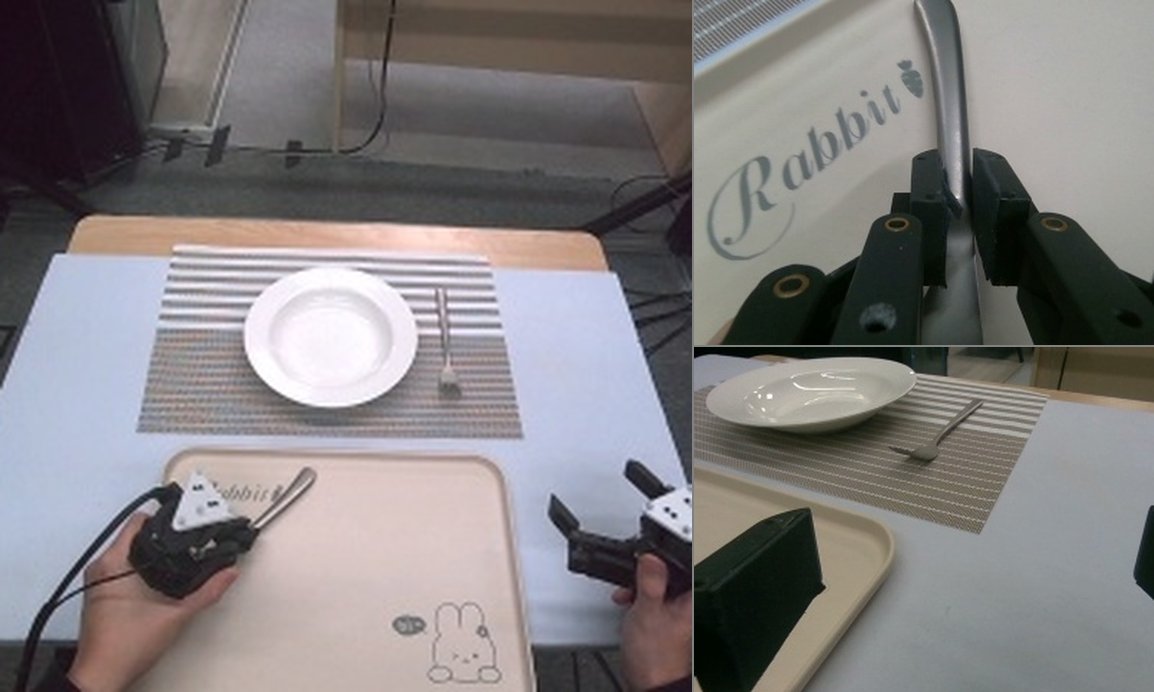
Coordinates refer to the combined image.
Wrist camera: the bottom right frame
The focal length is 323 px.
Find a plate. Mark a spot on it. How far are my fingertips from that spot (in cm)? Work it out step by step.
Where the fingertips would meet: at (978, 543), depth ~ 11.2 cm
Plate: at (811, 391), depth ~ 39.9 cm
Forward = object depth - fingertip depth = 39.9 - 11.2 = 28.7 cm
Right of the fingertips ~ -18.6 cm
Down from the fingertips ~ -17.2 cm
Distance = sqrt(forward**2 + right**2 + down**2) = sqrt(28.7**2 + (-18.6)**2 + (-17.2)**2) = 38.3 cm
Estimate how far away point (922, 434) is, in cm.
33.3
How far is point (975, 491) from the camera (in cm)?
25.6
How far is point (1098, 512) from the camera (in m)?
0.23
